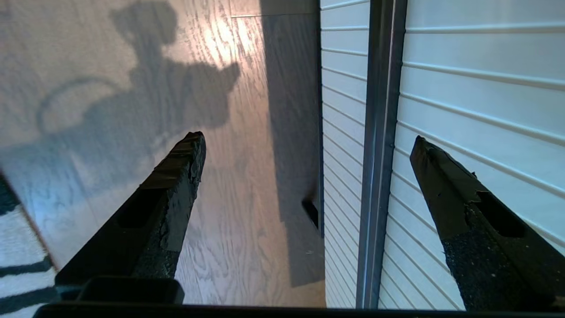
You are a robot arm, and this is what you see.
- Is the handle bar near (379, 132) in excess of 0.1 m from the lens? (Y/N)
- Y
